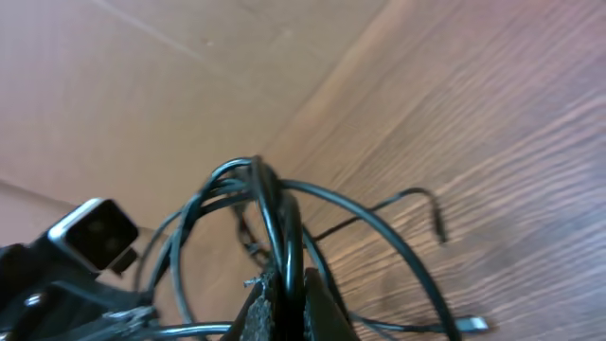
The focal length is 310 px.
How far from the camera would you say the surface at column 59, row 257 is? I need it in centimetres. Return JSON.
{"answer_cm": 20.3}
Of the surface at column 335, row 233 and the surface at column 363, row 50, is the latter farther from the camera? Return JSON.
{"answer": true}
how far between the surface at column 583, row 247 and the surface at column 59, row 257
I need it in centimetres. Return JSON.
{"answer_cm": 33.8}
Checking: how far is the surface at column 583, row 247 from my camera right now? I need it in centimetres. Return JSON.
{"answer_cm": 19.0}
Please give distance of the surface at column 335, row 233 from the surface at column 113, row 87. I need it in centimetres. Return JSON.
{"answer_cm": 55.5}
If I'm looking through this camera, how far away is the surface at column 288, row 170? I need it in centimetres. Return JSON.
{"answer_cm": 60.1}
